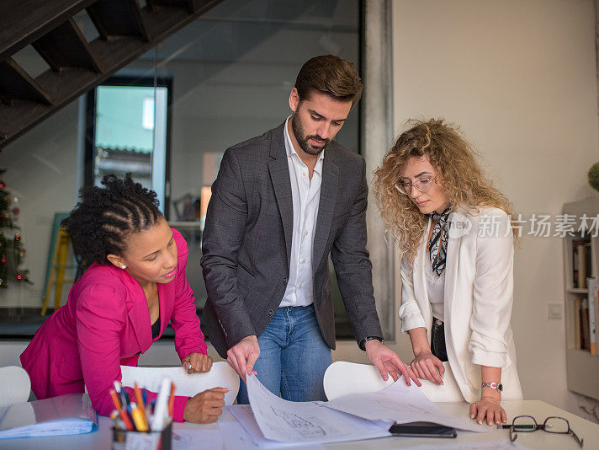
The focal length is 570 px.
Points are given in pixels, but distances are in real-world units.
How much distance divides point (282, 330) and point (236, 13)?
2.54 meters

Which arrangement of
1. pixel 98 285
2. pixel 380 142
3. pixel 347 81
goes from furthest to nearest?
pixel 380 142
pixel 347 81
pixel 98 285

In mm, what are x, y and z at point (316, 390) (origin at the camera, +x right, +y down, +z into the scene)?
(55, 525, 1810)

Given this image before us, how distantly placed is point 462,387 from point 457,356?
91 millimetres

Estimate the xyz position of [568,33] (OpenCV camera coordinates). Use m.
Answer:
(1.63, -1.16, 3.45)

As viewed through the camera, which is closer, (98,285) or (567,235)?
(98,285)

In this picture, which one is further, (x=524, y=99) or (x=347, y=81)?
(x=524, y=99)

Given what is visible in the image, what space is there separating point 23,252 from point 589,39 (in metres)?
3.73

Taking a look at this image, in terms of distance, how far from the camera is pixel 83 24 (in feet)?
11.8

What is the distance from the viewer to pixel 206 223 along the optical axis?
5.86 ft

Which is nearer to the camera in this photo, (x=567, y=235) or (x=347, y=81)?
(x=347, y=81)

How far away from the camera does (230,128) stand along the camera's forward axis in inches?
143

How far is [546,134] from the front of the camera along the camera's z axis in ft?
11.2

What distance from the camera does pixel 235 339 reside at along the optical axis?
1.57 metres

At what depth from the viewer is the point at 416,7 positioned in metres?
3.35

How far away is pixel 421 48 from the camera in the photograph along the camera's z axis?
334 centimetres

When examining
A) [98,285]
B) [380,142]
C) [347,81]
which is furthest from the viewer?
[380,142]

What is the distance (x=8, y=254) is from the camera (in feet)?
11.6

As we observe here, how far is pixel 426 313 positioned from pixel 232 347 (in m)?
0.66

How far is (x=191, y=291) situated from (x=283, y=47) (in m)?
2.26

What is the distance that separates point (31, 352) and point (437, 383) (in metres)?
1.13

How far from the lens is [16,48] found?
2.14m

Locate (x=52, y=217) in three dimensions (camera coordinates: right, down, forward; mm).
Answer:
(-1541, -45, 3548)
